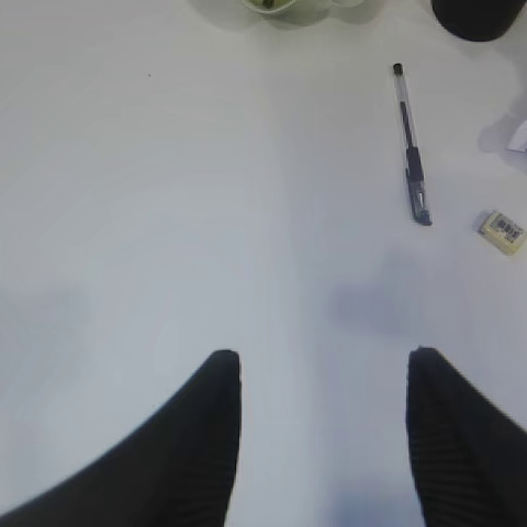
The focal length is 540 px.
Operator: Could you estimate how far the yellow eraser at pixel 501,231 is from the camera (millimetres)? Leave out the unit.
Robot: 422
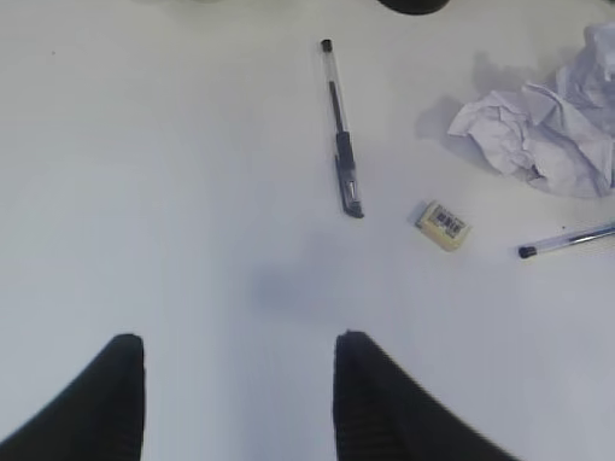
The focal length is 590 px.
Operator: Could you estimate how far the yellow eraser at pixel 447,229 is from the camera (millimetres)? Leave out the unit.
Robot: 418
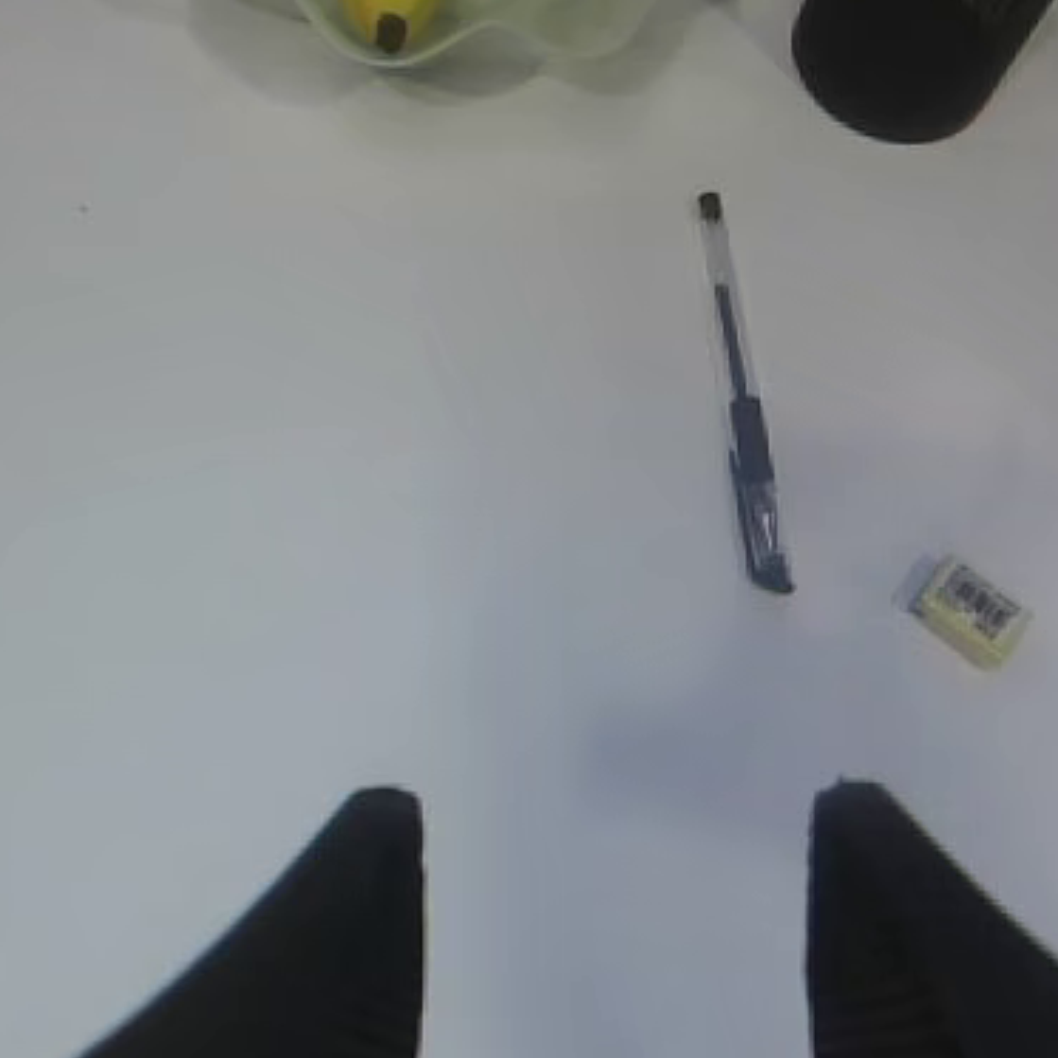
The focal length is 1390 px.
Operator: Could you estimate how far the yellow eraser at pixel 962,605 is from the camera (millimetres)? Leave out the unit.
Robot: 437
